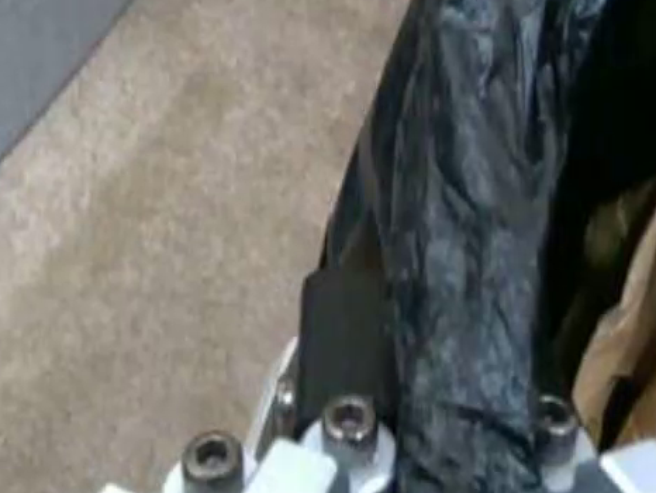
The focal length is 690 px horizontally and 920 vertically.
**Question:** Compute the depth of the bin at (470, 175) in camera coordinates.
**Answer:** Looks like 10.4 centimetres.

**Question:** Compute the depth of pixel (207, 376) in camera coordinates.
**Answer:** Looks like 48.1 centimetres.

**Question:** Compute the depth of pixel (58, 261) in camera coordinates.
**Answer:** Looks like 51.0 centimetres.

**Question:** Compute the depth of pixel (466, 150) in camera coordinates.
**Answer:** Looks like 10.6 centimetres.

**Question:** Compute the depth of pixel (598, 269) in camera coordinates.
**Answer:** Looks like 21.0 centimetres.

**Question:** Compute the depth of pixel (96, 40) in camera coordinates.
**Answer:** Looks like 61.3 centimetres.

